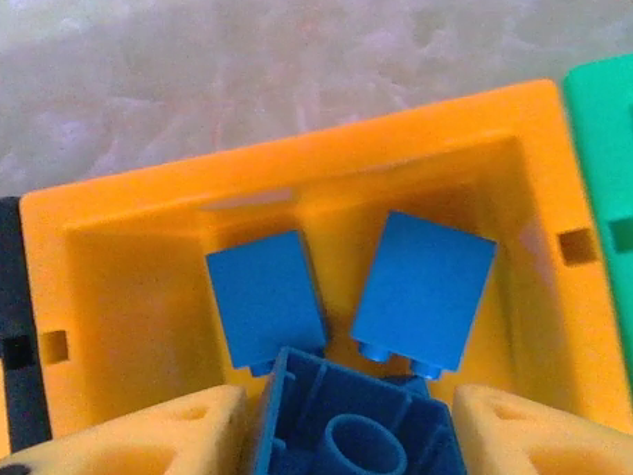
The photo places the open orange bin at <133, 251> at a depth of 14.8 cm.
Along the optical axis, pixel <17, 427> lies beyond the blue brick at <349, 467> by 4.2 cm.
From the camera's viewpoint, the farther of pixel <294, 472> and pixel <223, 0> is pixel <223, 0>.
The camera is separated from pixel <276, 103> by 19.5 cm.
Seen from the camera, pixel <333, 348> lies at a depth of 18.7 cm.
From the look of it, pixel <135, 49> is 20.4 cm from the camera.
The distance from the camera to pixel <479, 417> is 7.7 cm.
